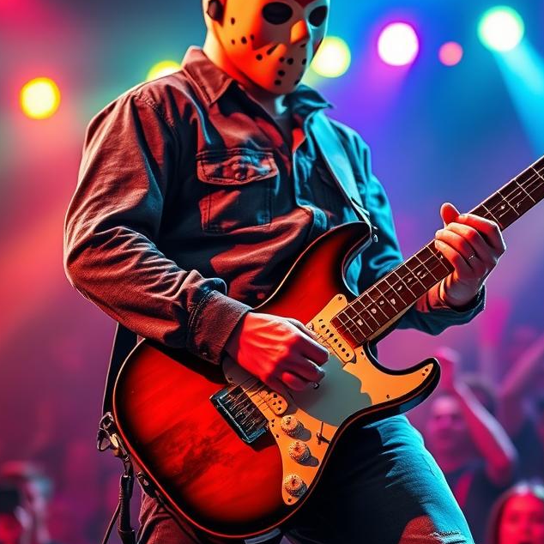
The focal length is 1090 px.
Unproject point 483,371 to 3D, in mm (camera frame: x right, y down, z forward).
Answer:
(1340, 629, 6889)

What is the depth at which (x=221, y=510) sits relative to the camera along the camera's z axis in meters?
2.10

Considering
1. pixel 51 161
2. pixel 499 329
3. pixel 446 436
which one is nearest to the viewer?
pixel 446 436

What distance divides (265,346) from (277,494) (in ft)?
0.92

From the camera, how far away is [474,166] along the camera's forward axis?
25.1ft

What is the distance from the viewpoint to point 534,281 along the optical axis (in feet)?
23.9

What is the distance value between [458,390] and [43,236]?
3.71 metres

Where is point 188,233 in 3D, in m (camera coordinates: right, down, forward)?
(-0.18, -0.08, 2.33)

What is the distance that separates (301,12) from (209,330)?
2.78ft

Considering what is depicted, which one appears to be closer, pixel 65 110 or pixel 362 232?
pixel 362 232

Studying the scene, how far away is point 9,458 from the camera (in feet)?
26.0

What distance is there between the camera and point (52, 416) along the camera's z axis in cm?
794

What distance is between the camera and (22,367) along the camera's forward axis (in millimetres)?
8171

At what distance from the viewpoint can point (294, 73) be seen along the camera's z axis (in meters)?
2.54

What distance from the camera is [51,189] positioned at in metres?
8.21

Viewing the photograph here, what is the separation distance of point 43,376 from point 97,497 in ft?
3.97

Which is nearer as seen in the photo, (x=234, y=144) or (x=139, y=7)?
(x=234, y=144)

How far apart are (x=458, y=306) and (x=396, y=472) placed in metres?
0.43

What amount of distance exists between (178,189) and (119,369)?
41cm

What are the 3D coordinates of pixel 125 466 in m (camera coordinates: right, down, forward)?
(-0.29, 0.39, 2.24)

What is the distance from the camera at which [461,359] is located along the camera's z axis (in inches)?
279

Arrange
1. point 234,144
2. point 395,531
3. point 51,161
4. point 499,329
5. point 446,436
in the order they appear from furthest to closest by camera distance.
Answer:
point 51,161
point 499,329
point 446,436
point 234,144
point 395,531

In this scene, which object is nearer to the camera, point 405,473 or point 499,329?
point 405,473
